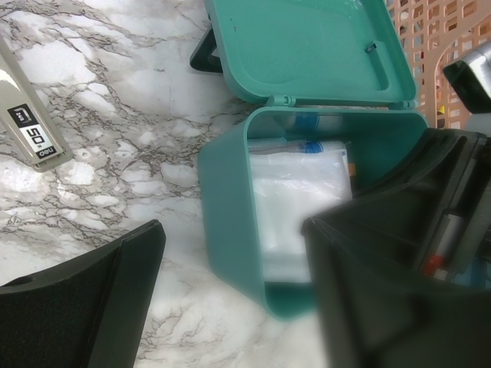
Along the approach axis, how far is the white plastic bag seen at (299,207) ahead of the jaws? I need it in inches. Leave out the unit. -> 2.6
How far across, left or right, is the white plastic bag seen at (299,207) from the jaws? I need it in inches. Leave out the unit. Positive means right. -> +2.0
